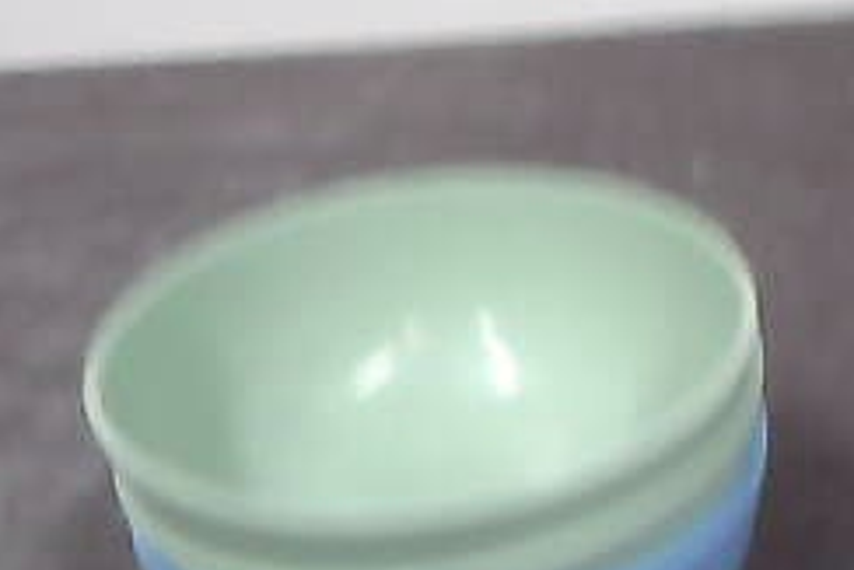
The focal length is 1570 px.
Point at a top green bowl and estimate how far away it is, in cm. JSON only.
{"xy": [404, 389], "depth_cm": 39.3}
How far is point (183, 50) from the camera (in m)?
0.802
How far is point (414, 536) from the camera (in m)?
0.270
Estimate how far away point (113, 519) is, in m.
0.432
